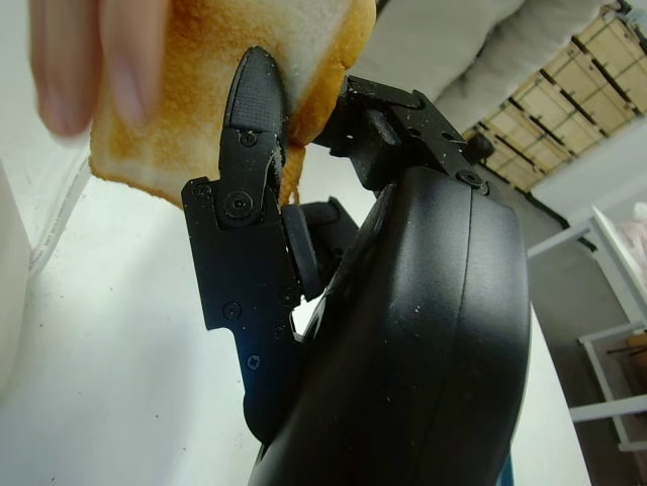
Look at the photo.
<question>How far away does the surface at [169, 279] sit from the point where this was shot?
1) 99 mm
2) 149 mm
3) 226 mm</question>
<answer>3)</answer>
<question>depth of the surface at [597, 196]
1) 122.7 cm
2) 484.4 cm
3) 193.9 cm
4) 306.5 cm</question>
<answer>4)</answer>
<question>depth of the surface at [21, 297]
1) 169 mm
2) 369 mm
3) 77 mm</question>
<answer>1)</answer>
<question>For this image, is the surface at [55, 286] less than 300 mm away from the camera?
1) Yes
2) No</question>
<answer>1)</answer>
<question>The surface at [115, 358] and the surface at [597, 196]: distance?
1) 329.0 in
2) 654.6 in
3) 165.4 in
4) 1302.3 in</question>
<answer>3)</answer>
